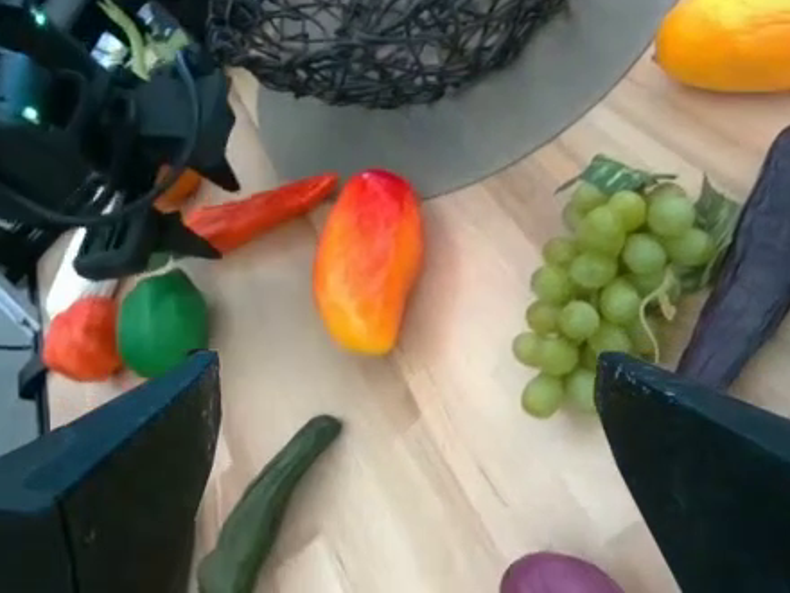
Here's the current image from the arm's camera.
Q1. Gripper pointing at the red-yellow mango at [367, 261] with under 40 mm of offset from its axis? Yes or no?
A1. no

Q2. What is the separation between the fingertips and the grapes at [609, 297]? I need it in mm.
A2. 185 mm

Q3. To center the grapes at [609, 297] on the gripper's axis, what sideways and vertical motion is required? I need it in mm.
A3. right 102 mm; down 47 mm

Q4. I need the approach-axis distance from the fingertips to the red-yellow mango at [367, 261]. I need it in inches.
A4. 8.8 in

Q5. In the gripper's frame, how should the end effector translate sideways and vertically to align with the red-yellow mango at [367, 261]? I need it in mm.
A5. left 8 mm; down 57 mm

